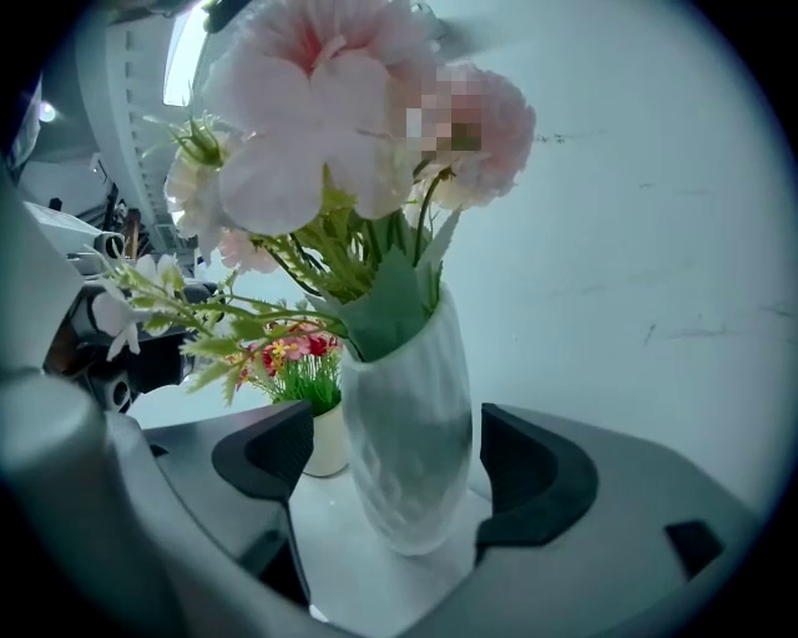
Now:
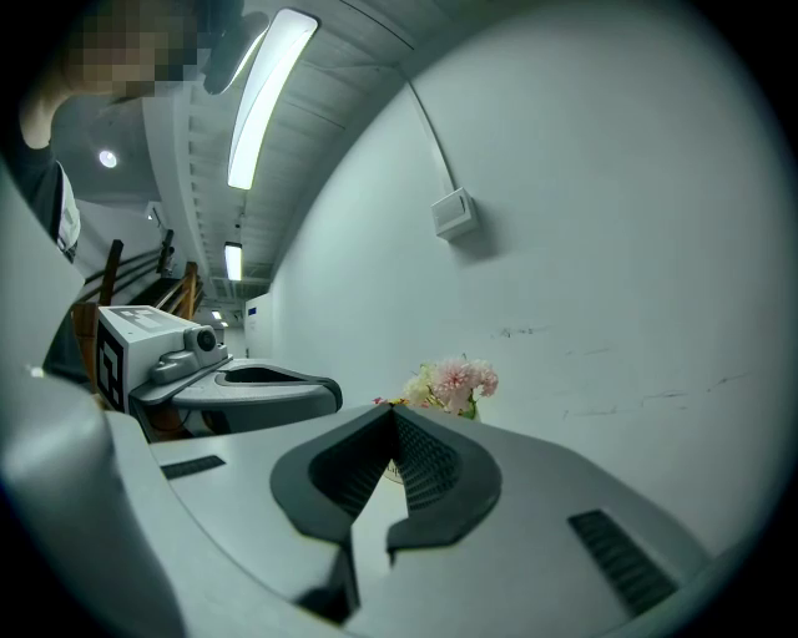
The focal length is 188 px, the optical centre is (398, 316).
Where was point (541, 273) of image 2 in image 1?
[560, 65]
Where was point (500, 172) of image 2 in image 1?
out of view
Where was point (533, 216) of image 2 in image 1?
out of view
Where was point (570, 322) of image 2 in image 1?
[632, 130]
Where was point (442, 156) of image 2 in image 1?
out of view
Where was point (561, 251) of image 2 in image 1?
out of view
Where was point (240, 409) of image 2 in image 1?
on the gripper
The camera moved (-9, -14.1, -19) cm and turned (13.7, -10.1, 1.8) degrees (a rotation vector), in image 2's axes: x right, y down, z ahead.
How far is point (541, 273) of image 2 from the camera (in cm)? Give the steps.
In image 1: (560, 65)
Lens distortion: too large to triangulate
Depth ≈ 26.3 cm
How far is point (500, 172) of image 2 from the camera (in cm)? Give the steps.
In image 1: out of view, so can't triangulate
Depth ≈ 30.1 cm
